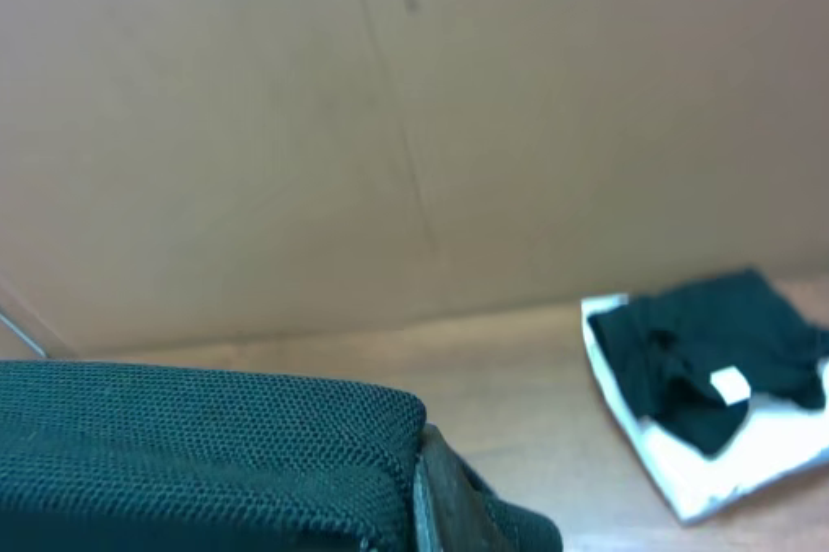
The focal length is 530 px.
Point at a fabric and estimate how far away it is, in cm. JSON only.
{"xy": [792, 438], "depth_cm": 55.2}
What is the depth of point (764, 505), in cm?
57.7
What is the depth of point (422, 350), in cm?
88.8
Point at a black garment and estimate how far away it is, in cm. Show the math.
Position in the image: (720, 323)
Edge pixels: (623, 398), (803, 320)
Size in pixels = √((803 − 623)² + (398 − 320)²) = 196 px
Physical size ≈ 22.4 cm
Distance = focal length × physical size / size in pixels = 530 × 22.4 / 196 = 60.6 cm
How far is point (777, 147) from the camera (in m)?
0.674
